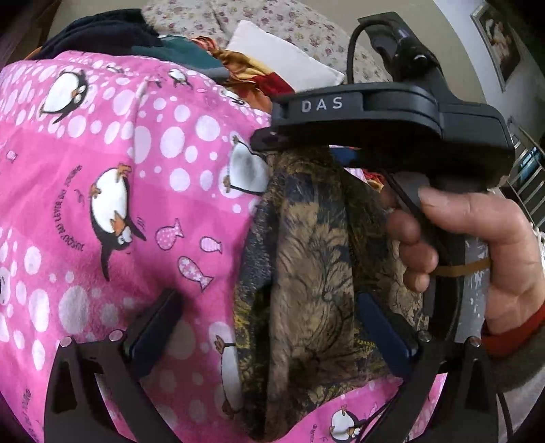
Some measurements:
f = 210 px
the point at column 322, row 165 camera distance - 12.4 centimetres
the point at column 140, row 292 distance from lens - 8.2 centimetres
far object the point at column 365, row 305 vs the point at column 404, row 99 - the point at column 365, row 305
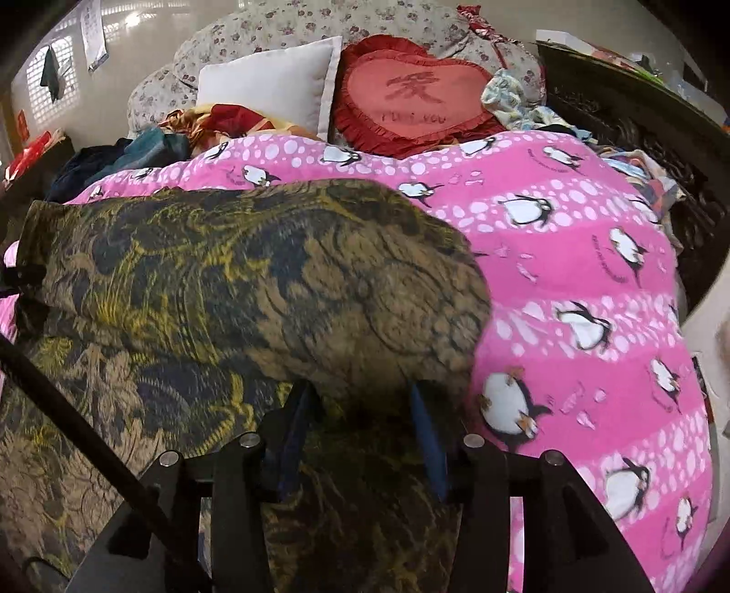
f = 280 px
the point at column 574, row 320 camera distance - 16.6 centimetres
the point at column 339, row 109 distance from lens - 51.9 centimetres
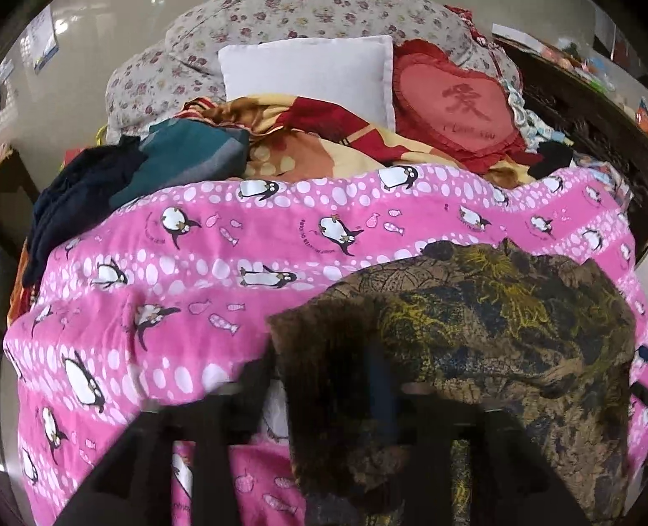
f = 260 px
the point at column 378, row 241 camera distance - 28.1 centimetres
the point at column 343, row 120 distance from lens - 40.4 centimetres
